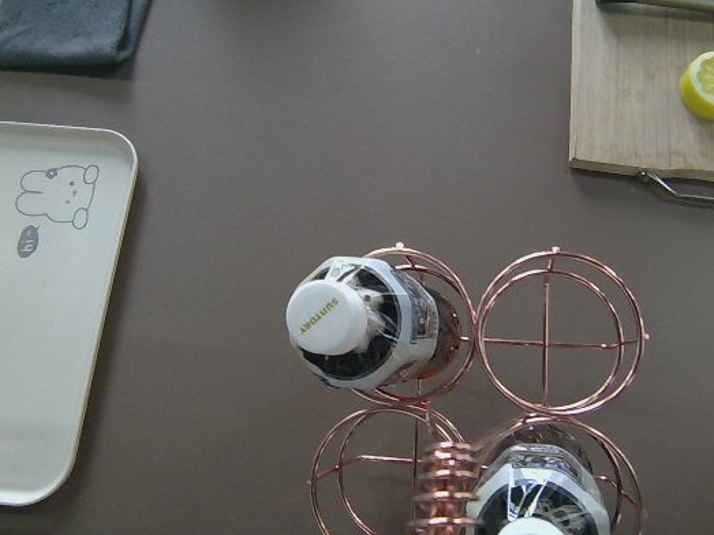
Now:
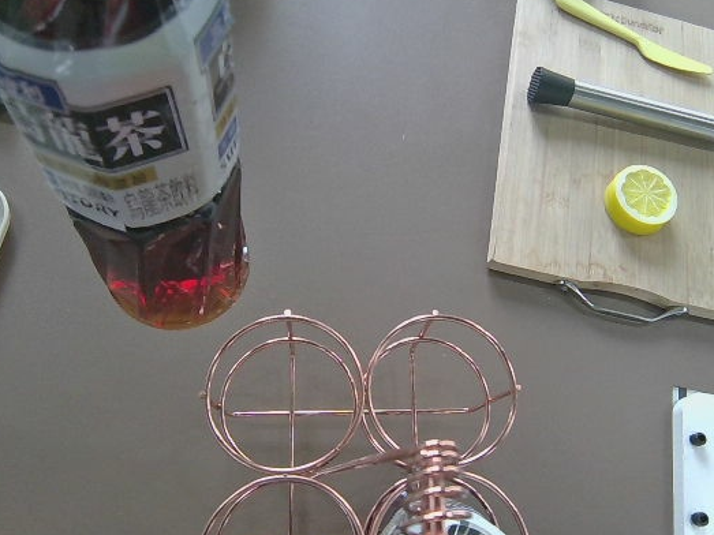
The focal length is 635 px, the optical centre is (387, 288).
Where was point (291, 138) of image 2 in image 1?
[373, 64]
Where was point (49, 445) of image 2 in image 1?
[200, 352]
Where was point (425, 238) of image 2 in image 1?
[507, 144]
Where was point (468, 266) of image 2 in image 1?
[552, 167]
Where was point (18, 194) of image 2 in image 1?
[142, 140]
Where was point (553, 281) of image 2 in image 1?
[635, 173]
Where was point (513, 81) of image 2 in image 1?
out of view
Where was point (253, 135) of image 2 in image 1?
[337, 66]
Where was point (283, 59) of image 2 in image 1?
out of view
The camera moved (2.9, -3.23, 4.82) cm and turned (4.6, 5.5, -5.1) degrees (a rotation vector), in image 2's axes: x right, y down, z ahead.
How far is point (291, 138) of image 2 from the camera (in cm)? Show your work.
In image 1: (373, 64)
Lens distortion: small
Without the rotation = (373, 64) rotated by (-4.6, -5.5, 5.1) degrees = (330, 116)
Parallax in x = 330 - 291 = 39 px
Pixels from centre = 330 - 387 = -57 px
Depth = (focal length · move right - pixels from centre · move ahead) / parallax = (635 · 2.9 - (-57) · 4.82) / 39 = (1841.5 - (-274.74)) / 39 = 2116.24 / 39 = 54.3 cm
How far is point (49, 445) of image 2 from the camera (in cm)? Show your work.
In image 1: (200, 352)
Lens distortion: small
Without the rotation = (200, 352) rotated by (-4.6, -5.5, 5.1) degrees = (122, 387)
Parallax in x = 122 - 49 = 73 px
Pixels from centre = 122 - 387 = -265 px
Depth = (focal length · move right - pixels from centre · move ahead) / parallax = (635 · 2.9 - (-265) · 4.82) / 73 = (1841.5 - (-1277.3)) / 73 = 3118.8 / 73 = 42.7 cm
